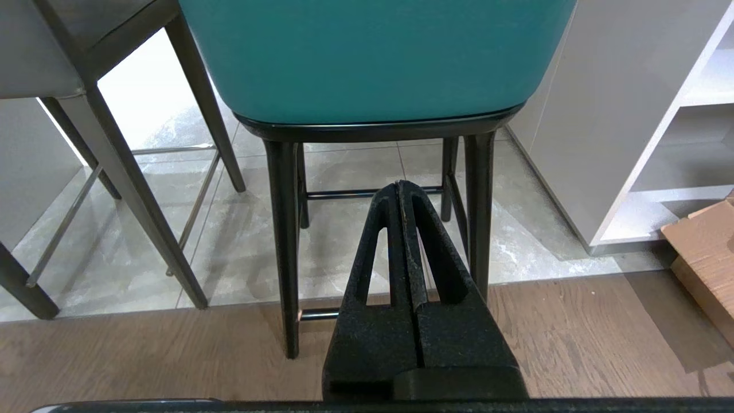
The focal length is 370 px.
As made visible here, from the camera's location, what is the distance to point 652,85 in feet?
2.04

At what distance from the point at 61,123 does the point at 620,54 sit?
1.29 metres

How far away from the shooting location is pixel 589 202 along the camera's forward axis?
32.32 inches

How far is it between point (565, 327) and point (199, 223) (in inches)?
38.37

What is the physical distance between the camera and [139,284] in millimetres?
913

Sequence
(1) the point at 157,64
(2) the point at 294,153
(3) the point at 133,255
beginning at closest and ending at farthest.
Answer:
(2) the point at 294,153
(3) the point at 133,255
(1) the point at 157,64

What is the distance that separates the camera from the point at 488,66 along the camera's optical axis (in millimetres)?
345

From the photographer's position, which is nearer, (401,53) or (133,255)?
(401,53)

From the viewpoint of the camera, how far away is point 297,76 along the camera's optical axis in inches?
13.60

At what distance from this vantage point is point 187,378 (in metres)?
0.74

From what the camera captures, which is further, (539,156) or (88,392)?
(539,156)

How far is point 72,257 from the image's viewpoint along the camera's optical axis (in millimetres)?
982

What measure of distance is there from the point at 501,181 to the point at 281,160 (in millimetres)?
858

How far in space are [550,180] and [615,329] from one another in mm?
387

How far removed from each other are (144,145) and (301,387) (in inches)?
43.96

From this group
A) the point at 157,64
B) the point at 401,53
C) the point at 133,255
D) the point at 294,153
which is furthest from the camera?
the point at 157,64

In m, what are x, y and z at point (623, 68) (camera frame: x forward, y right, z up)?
(0.687, 0.483, 0.262)

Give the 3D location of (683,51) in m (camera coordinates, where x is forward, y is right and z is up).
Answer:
(0.561, 0.486, 0.240)

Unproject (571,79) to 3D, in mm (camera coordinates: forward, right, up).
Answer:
(854, 476, 299)

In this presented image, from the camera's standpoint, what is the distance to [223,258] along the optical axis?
968mm

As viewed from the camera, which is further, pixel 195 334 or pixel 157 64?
pixel 157 64

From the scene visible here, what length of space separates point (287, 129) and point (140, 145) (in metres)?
1.23

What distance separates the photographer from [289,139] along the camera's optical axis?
1.385 feet
